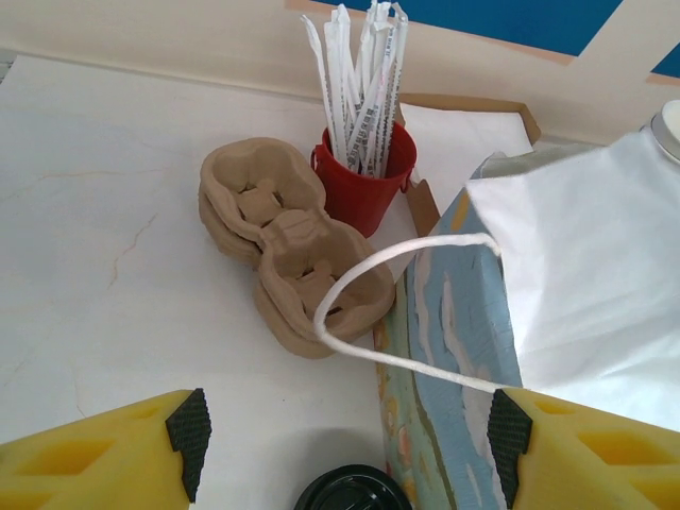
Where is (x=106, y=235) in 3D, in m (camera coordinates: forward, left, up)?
(0.431, 0.243, 0.020)

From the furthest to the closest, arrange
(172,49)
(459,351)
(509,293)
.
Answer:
1. (172,49)
2. (459,351)
3. (509,293)

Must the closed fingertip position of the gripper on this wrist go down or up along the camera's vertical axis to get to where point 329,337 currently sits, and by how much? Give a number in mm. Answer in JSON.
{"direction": "down", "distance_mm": 31}

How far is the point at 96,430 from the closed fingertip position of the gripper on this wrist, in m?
0.05

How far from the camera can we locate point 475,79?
0.61 metres

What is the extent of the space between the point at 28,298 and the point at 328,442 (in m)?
0.31

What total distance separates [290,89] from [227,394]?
17.21 inches

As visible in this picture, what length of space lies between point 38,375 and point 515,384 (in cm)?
38.0

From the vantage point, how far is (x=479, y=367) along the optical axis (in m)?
0.21

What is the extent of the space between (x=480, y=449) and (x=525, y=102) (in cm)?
59.1

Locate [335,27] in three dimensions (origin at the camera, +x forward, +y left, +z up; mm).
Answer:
(365, 5, 200)

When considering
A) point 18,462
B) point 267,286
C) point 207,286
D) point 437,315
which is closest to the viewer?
point 18,462

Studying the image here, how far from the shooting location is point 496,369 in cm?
19.0

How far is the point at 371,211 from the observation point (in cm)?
45.3

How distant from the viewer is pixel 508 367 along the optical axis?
0.595 feet

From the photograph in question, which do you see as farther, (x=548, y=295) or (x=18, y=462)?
(x=548, y=295)

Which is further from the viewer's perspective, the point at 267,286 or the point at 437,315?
the point at 267,286

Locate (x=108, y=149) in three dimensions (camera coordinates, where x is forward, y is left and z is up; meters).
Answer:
(0.485, 0.271, 0.123)

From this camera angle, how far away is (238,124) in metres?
0.55

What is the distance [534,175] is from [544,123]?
56.3cm

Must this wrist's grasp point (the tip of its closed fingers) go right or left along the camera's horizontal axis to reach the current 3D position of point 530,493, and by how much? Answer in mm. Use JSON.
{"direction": "right", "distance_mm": 33}

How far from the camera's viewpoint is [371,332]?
438mm

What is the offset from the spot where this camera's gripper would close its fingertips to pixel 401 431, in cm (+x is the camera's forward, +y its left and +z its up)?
(25.3, -4.9, -11.3)

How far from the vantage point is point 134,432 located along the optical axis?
0.07 m

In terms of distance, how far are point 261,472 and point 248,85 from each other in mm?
499

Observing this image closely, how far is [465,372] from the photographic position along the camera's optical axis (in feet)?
0.73

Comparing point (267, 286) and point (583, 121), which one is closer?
point (267, 286)
